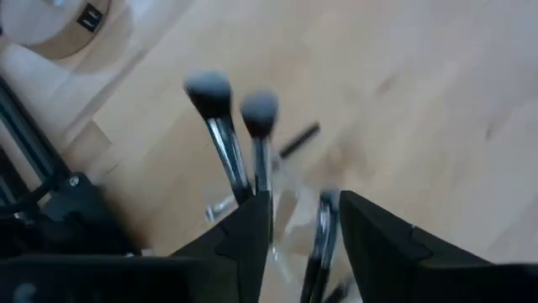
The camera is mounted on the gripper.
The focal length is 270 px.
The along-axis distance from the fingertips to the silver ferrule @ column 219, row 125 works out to 4.7 cm.
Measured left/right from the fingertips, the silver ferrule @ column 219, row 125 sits 3.8 cm left.
